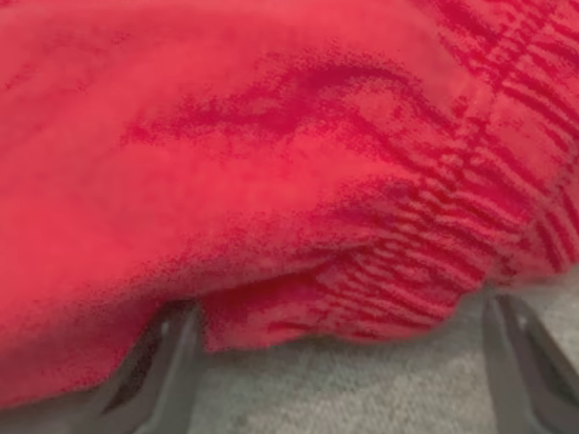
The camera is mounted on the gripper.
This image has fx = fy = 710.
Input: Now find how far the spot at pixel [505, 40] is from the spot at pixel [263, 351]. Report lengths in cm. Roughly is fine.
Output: around 6 cm
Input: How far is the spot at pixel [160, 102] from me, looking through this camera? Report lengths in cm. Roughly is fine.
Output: around 11 cm
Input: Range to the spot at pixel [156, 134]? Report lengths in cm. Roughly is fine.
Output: around 11 cm
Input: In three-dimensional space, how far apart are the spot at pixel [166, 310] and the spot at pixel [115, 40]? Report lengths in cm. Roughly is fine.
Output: around 4 cm
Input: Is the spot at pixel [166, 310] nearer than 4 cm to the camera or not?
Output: no
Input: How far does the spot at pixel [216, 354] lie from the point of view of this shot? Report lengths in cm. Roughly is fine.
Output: around 12 cm
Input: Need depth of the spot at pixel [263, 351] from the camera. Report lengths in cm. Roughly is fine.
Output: around 12 cm
